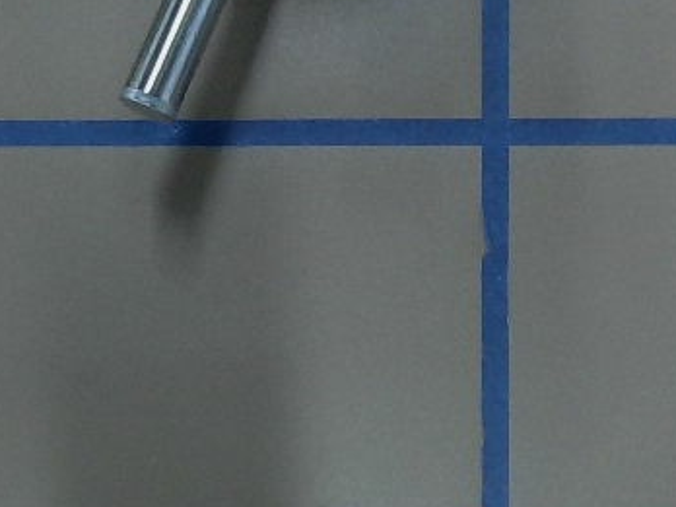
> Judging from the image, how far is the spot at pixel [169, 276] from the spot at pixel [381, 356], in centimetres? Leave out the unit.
8.3
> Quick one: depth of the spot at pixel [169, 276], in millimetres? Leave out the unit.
331
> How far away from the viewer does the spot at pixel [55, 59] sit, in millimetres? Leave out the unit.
330
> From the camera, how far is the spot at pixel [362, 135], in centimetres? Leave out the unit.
32.9
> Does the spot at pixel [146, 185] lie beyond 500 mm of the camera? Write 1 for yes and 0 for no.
0
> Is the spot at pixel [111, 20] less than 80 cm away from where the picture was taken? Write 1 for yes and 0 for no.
1
